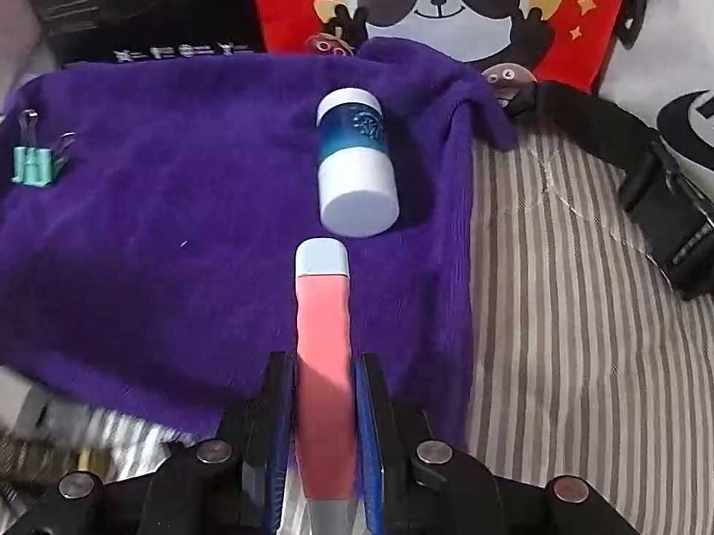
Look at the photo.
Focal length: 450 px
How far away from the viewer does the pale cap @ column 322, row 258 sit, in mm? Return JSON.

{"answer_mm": 137}

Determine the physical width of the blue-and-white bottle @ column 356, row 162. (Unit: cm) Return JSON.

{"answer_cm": 3.4}

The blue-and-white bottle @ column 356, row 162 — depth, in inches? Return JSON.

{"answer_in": 7.8}

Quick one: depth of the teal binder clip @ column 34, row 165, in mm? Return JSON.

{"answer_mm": 262}

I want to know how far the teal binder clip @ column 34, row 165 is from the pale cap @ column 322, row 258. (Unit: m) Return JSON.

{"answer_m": 0.246}

